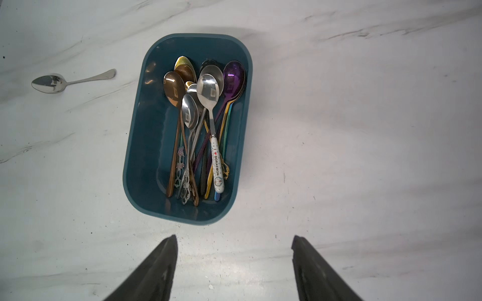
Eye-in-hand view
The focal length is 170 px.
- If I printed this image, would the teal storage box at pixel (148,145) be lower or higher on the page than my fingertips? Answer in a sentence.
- In the image, the teal storage box at pixel (148,145) appears higher than the fingertips.
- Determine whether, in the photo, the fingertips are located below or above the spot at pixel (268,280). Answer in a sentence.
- The fingertips appear above the spot at pixel (268,280) in the photo.
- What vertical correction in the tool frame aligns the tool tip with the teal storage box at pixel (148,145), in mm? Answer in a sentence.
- The up/down offset of the teal storage box at pixel (148,145) from the tool axis, in the gripper's frame, is 27 millimetres down.
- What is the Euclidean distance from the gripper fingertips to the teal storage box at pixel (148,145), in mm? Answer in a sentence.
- Measured at the fingertips, my distance to the teal storage box at pixel (148,145) is 231 millimetres.
